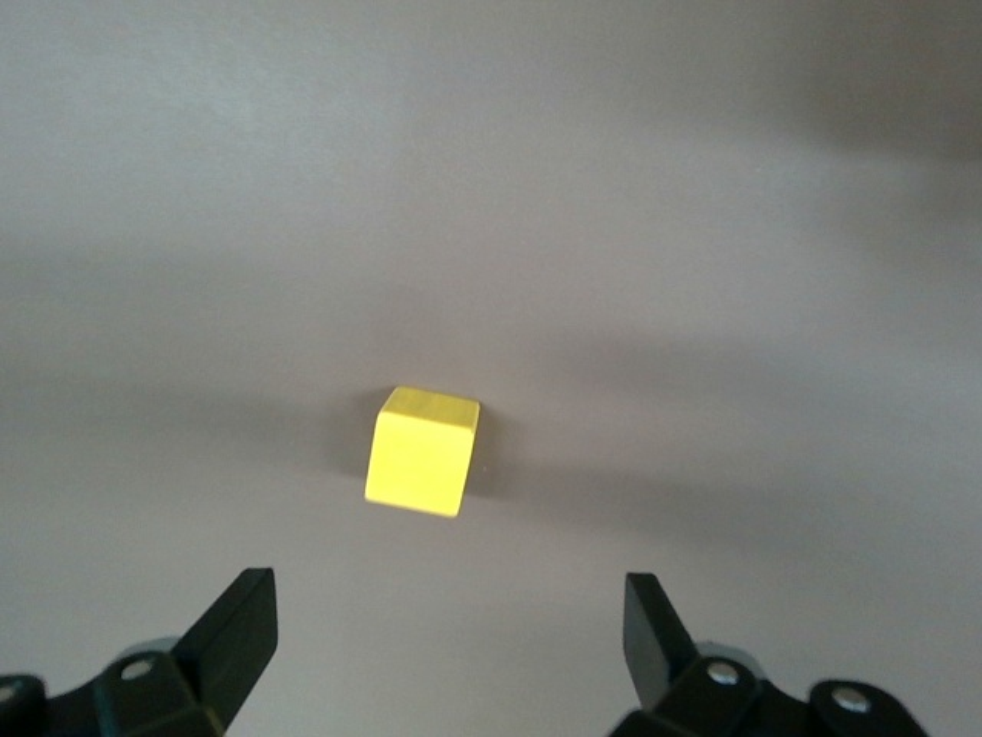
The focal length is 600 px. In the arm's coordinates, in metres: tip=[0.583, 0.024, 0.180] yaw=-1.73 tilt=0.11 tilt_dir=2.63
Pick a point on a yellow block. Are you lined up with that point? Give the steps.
Yellow block: at (424, 429)
Spot straight below the gripper: (484, 410)
Error right in the picture ~ -0.029 m
Error up in the picture ~ 0.001 m
Picture right, in the arm's axes = (cos(yaw), sin(yaw)) = (cos(-1.73), sin(-1.73)) = (-0.159, -0.987)
Picture up, in the arm's axes = (-sin(yaw), cos(yaw)) = (0.987, -0.159)
Move = error right * picture right + error up * picture up = -0.029 * (-0.159, -0.987) + 0.001 * (0.987, -0.159) = (0.006, 0.028) m
Target = tip + move = (0.583, 0.024) + (0.006, 0.028) = (0.589, 0.052) m
Distance to move = sqrt(0.006**2 + 0.028**2) = 0.029 m
Lined up (within 0.02 m)? 0.029 >= 0.02, so no
